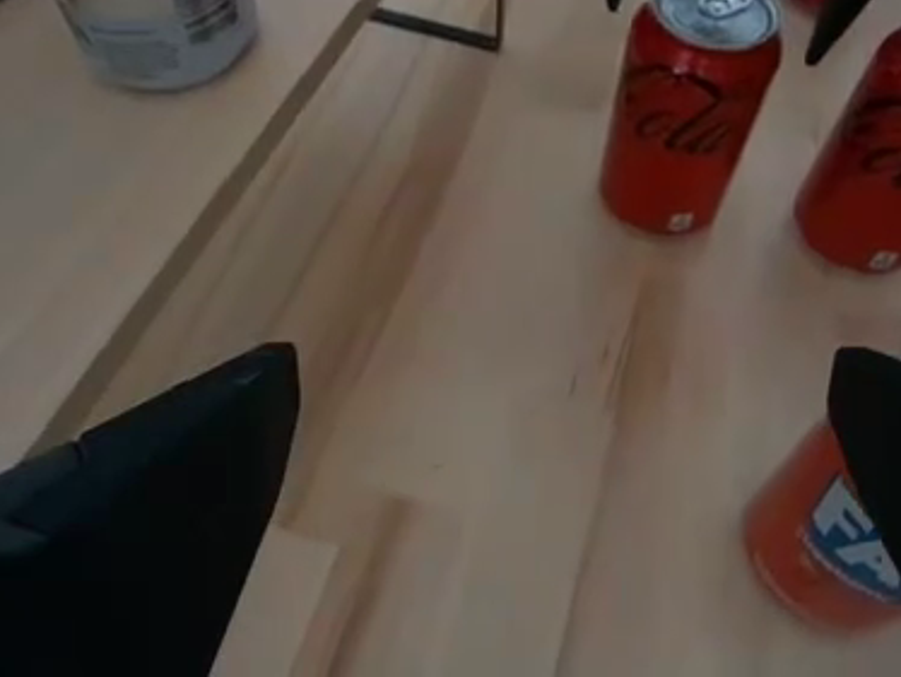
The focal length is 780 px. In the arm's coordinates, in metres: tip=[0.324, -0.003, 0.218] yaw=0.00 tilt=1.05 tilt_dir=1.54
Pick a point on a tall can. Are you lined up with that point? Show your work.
Tall can: at (825, 569)
Where the gripper would land if lowered vertically: below the picture
Error right in the picture ≈ 0.107 m
Error up in the picture ≈ 0.031 m
Picture right, in the arm's axes = (cos(yaw), sin(yaw)) = (cos(0.00), sin(0.00)) = (1.000, 0.000)
Picture up, in the arm's axes = (-sin(yaw), cos(yaw)) = (0.000, 1.000)
Move = error right × picture right + error up × picture up = 0.107 × (1.000, 0.000) + 0.031 × (0.000, 1.000) = (0.107, 0.031) m
Target = tip + move = (0.324, -0.003) + (0.107, 0.031) = (0.431, 0.028) m
Length of the move = √(0.107² + 0.031²) = 0.111 m
Lined up (within 0.02 m)? 0.111 ≥ 0.02, so no
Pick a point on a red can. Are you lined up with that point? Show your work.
Red can: at (702, 46)
Where the gripper would land if lowered vertically: below the picture
Error right in the picture ≈ 0.073 m
Error up in the picture ≈ 0.206 m
Picture right, in the arm's axes = (cos(yaw), sin(yaw)) = (cos(0.00), sin(0.00)) = (1.000, 0.000)
Picture up, in the arm's axes = (-sin(yaw), cos(yaw)) = (0.000, 1.000)
Move = error right × picture right + error up × picture up = 0.073 × (1.000, 0.000) + 0.206 × (0.000, 1.000) = (0.073, 0.206) m
Target = tip + move = (0.324, -0.003) + (0.073, 0.206) = (0.397, 0.203) m
Length of the move = √(0.073² + 0.206²) = 0.219 m
Lined up (within 0.02 m)? 0.219 ≥ 0.02, so no
